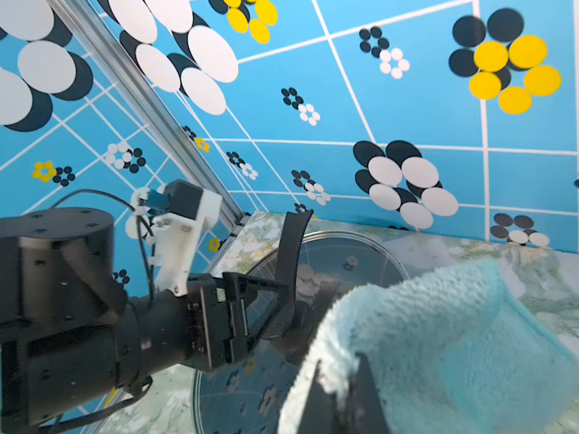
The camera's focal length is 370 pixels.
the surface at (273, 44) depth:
48.8 centimeters
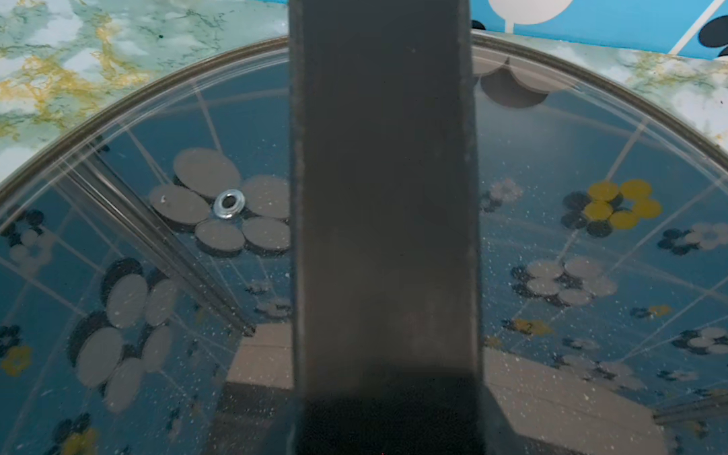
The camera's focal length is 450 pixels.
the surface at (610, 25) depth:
28.6 centimeters
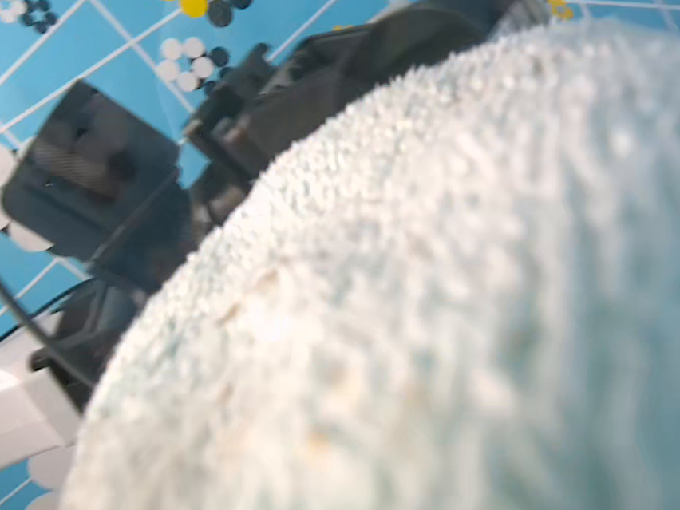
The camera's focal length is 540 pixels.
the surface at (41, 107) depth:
57.8 centimeters
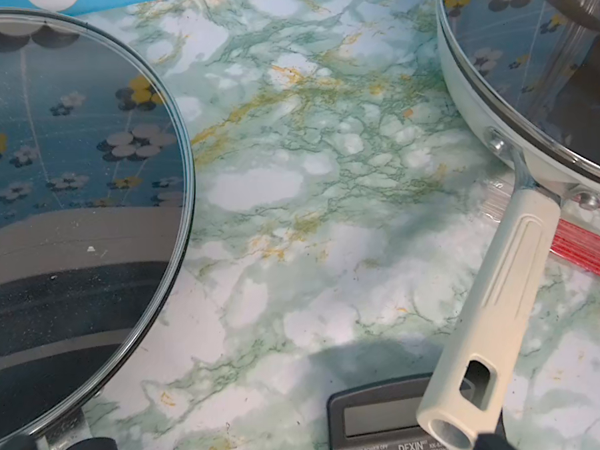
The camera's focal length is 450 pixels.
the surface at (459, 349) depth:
23.9 centimeters
